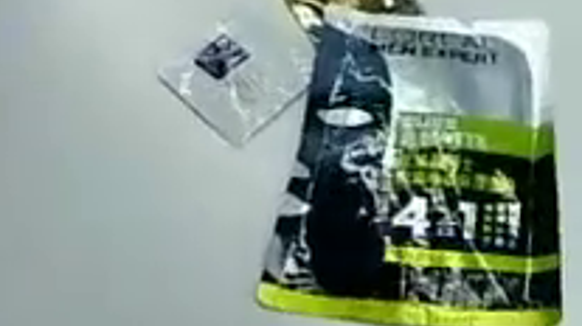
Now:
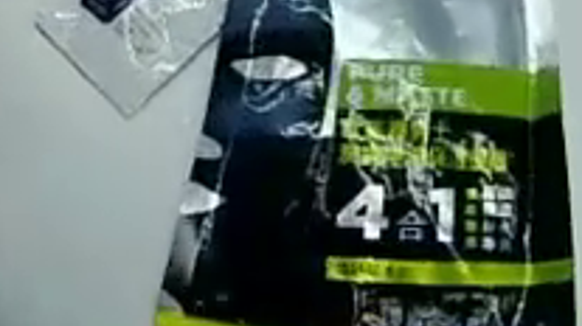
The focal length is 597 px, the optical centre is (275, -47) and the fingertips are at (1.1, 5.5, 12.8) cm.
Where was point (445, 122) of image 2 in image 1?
[471, 157]
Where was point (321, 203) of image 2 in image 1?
[382, 210]
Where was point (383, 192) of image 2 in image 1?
[426, 203]
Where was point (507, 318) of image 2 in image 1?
[513, 295]
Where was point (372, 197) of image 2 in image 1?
[418, 206]
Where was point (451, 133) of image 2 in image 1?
[475, 165]
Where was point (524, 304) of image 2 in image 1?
[527, 286]
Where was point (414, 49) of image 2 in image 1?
[450, 106]
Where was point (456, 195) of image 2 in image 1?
[478, 207]
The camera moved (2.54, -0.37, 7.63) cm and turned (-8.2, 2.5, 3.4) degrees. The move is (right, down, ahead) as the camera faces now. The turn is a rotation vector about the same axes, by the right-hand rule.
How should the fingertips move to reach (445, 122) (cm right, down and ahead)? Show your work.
In image 1: (471, 157)
Lens distortion: too large to triangulate
Depth by eye ≈ 17.5 cm
Right of the camera ≈ 5.3 cm
Down from the camera ≈ 5.2 cm
From the fingertips = (right, down, depth) - fingertips = (5.3, 5.2, 17.5) - (1.1, 5.5, 12.8) = (4.2, -0.3, 4.7) cm
If I closed now, would that point be between the fingertips? no
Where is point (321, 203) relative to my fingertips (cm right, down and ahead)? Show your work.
In image 1: (382, 210)
Lens distortion: too large to triangulate
Depth by eye ≈ 16.3 cm
Right of the camera ≈ 1.3 cm
Down from the camera ≈ 7.3 cm
From the fingertips = (right, down, depth) - fingertips = (1.3, 7.3, 16.3) - (1.1, 5.5, 12.8) = (0.2, 1.8, 3.5) cm
If I closed now, would that point be between the fingertips? no
